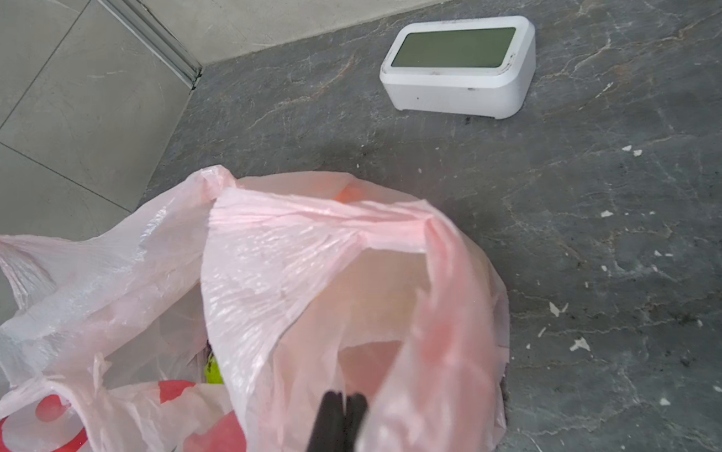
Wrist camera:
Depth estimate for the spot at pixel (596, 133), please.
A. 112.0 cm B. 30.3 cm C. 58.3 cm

B. 30.3 cm

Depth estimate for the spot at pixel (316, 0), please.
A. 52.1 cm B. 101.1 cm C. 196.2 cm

A. 52.1 cm

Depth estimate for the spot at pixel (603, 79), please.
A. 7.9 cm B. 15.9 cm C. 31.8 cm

C. 31.8 cm

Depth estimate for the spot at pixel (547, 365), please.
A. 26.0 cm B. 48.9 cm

A. 26.0 cm

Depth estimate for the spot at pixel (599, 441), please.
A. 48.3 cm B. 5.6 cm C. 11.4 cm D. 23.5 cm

D. 23.5 cm

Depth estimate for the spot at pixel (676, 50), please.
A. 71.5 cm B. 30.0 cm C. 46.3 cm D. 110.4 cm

B. 30.0 cm

